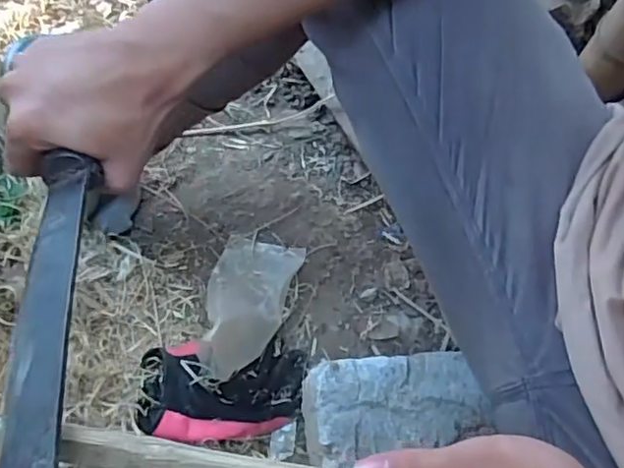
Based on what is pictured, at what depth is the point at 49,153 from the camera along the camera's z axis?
34.5cm

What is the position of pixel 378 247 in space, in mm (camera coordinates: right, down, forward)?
(77, 15, 698)

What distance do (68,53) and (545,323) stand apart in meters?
0.34

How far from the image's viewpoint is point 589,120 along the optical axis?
0.44m

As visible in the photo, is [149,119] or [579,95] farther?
[579,95]

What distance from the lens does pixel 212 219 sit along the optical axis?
709mm

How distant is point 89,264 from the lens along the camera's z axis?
631mm

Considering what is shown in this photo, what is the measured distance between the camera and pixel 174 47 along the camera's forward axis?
0.35 metres

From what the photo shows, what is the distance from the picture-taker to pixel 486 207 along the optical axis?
40.2cm

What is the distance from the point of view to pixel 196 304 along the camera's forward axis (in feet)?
2.16

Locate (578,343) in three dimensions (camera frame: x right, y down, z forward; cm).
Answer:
(15.6, 6.4, 36.1)

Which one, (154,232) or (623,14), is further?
(154,232)

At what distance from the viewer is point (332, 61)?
0.46 m

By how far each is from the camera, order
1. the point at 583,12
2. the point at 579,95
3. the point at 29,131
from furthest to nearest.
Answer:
the point at 583,12
the point at 579,95
the point at 29,131

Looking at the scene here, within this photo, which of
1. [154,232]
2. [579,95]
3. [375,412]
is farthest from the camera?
[154,232]

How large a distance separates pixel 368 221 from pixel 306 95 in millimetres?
198

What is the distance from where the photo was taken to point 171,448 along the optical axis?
0.29 m

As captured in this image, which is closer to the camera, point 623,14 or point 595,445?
point 595,445

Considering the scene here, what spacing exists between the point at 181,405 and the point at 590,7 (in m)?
0.69

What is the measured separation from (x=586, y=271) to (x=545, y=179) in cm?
8.1

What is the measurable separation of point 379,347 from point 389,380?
0.397 feet

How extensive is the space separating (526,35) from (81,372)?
1.606 ft

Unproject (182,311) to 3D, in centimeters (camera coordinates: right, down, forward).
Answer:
(-14.2, 8.4, 65.2)
